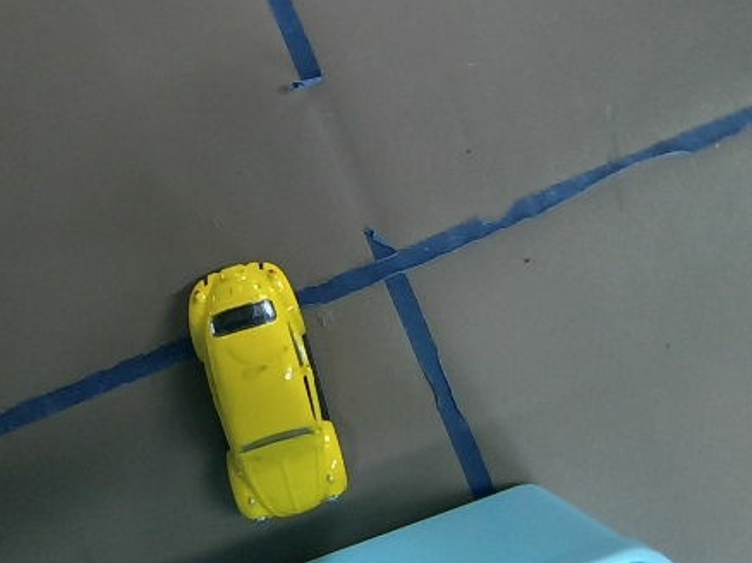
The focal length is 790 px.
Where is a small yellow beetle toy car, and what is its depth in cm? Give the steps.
Position in the image: (287, 466)
Edges: (233, 267), (297, 512)
Span in the image = sqrt((297 - 233)**2 + (512 - 267)**2) = 253 px
Physical span ~ 10.4 cm
Depth = focal length * physical span / span in the image = 790 * 10.4 / 253 = 32.5 cm
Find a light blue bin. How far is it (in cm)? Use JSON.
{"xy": [515, 558], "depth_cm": 27.2}
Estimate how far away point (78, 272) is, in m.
0.351
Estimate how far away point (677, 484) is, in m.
0.354
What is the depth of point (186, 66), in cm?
35.6
